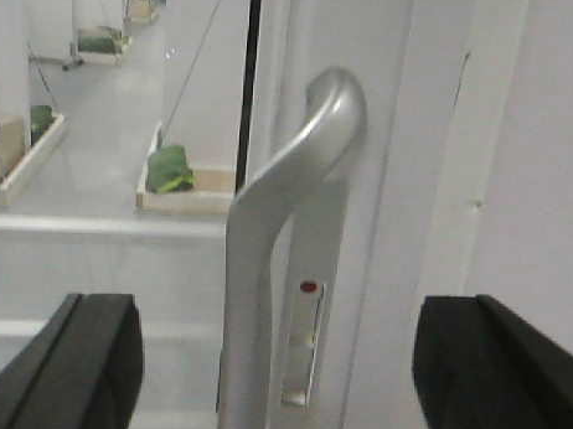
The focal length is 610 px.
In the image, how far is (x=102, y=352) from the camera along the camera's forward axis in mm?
93

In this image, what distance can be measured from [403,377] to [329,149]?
171 mm

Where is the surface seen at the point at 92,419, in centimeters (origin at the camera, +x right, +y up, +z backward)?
(-2.6, -2.7, -8.4)

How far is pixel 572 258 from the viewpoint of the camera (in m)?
0.373

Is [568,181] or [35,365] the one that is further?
[568,181]

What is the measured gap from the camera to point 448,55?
1.085 ft

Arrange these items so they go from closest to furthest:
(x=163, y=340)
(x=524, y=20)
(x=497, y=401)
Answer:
(x=497, y=401), (x=524, y=20), (x=163, y=340)

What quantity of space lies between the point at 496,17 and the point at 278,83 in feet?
0.407

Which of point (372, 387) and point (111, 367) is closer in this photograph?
point (111, 367)

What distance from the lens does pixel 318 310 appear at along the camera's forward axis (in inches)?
15.06

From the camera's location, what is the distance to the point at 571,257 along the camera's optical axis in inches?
14.67

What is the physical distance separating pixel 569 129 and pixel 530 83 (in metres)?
0.034

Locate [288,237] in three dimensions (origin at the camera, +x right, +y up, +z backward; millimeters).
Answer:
(1, -13, -360)

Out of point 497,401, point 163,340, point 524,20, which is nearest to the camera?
point 497,401

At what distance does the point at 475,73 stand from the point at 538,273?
128 millimetres

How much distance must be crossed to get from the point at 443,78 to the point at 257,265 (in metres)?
0.146

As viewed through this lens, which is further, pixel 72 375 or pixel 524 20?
pixel 524 20

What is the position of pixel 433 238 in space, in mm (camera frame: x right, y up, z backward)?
(89, -14, -376)

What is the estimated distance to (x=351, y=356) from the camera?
0.393 metres

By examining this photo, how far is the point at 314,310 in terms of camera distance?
38.3 centimetres

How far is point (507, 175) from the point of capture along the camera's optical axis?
1.195 feet

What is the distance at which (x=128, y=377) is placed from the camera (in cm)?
10.4

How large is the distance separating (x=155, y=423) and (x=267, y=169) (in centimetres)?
22.9
